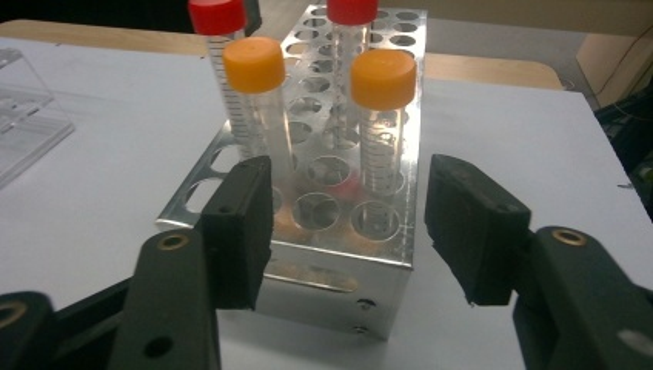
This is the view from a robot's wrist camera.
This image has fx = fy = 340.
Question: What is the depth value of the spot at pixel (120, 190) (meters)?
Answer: 0.246

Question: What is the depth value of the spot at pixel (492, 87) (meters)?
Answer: 0.334

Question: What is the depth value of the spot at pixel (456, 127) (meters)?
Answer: 0.292

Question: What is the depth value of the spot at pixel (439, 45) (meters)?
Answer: 1.911

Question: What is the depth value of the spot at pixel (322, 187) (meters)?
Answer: 0.143

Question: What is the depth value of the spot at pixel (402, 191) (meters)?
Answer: 0.141

